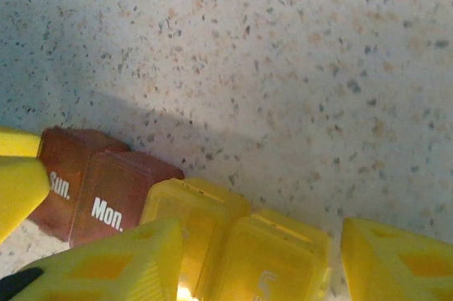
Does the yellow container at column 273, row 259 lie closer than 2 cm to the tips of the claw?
yes
